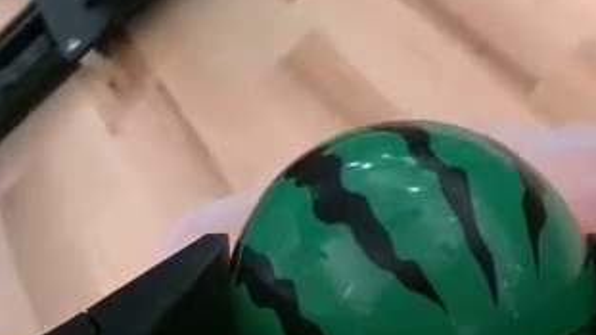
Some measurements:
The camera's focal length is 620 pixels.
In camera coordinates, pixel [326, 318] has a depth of 8.1cm.
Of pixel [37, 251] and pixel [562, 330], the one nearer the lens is pixel [562, 330].
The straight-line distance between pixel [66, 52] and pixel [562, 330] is 40.6cm.
